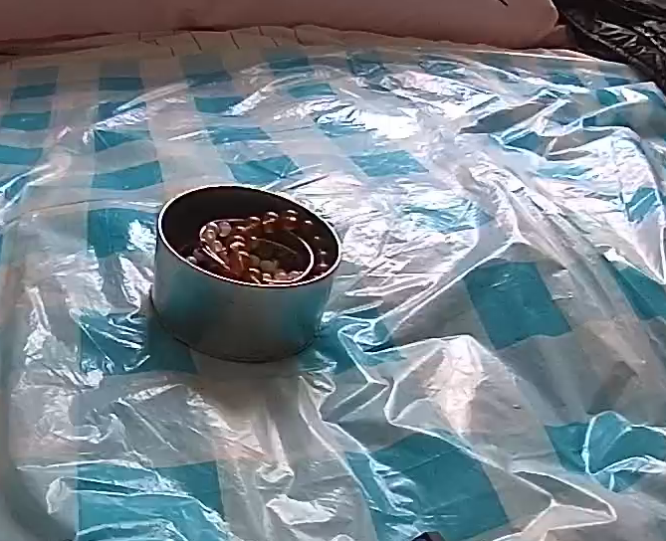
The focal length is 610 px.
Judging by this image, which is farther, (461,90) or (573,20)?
(573,20)

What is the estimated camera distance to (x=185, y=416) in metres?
0.255

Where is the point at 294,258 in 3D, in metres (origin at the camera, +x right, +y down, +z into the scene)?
(-0.021, -0.007, 0.335)

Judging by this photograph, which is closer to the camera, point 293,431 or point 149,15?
point 293,431

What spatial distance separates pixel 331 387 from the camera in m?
0.296

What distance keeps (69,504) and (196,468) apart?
0.189 feet

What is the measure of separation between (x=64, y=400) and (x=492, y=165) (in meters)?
0.395

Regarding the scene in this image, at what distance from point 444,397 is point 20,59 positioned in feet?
2.601

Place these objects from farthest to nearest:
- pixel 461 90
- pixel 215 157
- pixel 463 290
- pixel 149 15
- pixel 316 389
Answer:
pixel 149 15
pixel 461 90
pixel 215 157
pixel 463 290
pixel 316 389

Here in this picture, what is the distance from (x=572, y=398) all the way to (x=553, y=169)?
1.213 ft

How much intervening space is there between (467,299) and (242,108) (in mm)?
406

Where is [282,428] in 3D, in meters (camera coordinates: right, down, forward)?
(-0.021, 0.069, 0.264)

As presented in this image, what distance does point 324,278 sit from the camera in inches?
12.04

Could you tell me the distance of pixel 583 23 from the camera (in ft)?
3.370

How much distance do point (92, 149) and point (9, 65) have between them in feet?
1.249

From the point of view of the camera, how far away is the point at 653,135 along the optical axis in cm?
77.9

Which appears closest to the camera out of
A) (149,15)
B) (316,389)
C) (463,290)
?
(316,389)

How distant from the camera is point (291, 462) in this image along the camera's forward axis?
246 mm

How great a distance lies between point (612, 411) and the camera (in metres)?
0.308

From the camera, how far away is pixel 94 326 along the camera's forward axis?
0.291m

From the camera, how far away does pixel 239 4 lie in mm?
892

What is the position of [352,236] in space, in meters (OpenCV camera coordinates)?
(0.014, -0.023, 0.416)

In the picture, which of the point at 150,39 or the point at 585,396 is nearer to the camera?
the point at 585,396
